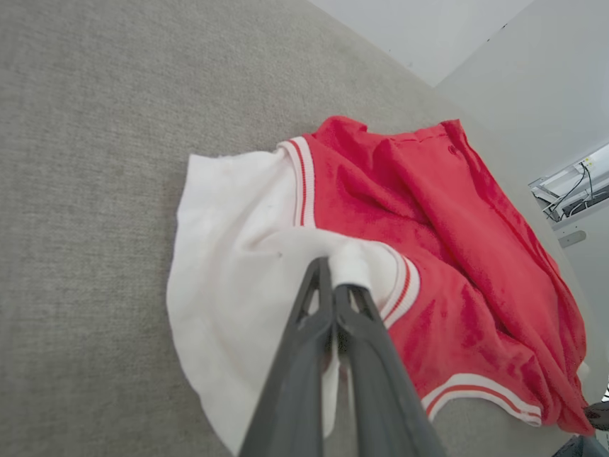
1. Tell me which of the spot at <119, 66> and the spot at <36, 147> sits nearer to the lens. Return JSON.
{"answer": "spot at <36, 147>"}
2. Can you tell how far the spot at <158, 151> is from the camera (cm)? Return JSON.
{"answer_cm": 15.5}
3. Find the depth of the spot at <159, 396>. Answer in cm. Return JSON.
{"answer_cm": 12.2}
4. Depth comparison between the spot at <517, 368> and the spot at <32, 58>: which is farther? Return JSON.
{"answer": "spot at <517, 368>"}
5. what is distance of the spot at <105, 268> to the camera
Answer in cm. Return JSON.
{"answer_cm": 12.6}
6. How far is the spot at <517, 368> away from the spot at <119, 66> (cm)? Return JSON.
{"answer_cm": 30.3}
